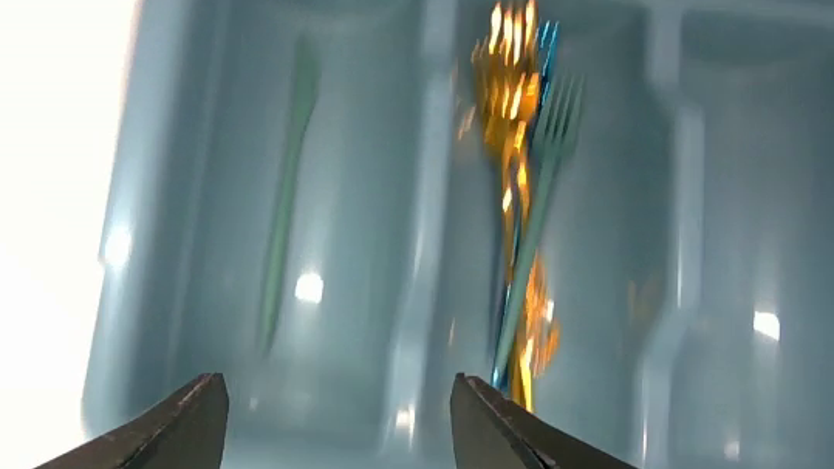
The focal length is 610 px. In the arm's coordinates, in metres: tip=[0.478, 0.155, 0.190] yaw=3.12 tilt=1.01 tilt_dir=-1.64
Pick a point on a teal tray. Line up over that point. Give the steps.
Teal tray: at (153, 242)
Spot straight below the gripper: (320, 394)
Offset right in the picture ≈ -0.071 m
Offset up in the picture ≈ 0.063 m
Picture right, in the arm's axes = (cos(yaw), sin(yaw)) = (cos(3.12), sin(3.12)) = (-1.000, 0.022)
Picture up, in the arm's axes = (-sin(yaw), cos(yaw)) = (-0.022, -1.000)
Move = offset right * picture right + offset up * picture up = -0.071 * (-1.000, 0.022) + 0.063 * (-0.022, -1.000) = (0.070, -0.065) m
New position = tip + move = (0.478, 0.155) + (0.070, -0.065) = (0.548, 0.090) m
Distance to move = sqrt(0.070^2 + (-0.065)^2) = 0.096 m
Lined up before the move (within 0.02 m)? 0.096 >= 0.02, so no
